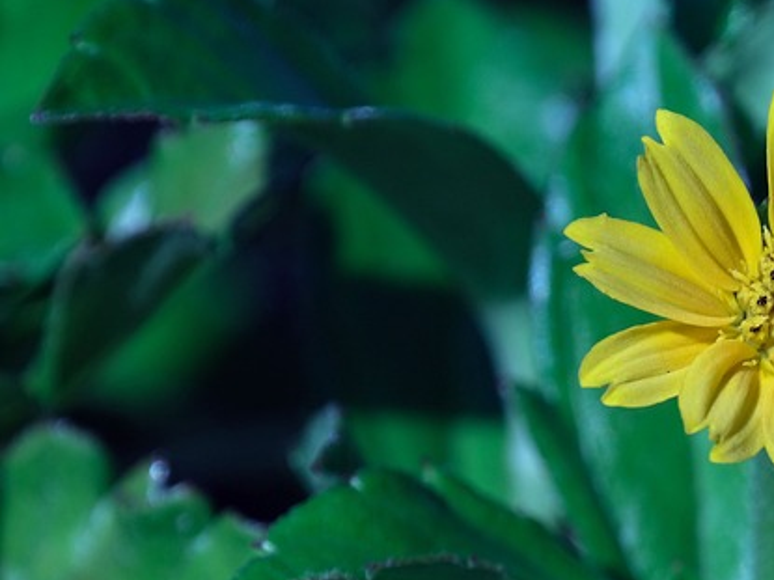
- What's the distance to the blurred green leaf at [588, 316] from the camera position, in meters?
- Approx. 0.147 meters.
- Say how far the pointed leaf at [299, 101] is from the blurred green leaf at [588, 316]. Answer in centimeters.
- Approx. 2.2 centimeters.
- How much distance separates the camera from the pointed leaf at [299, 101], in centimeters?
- Approx. 14.2 centimeters.
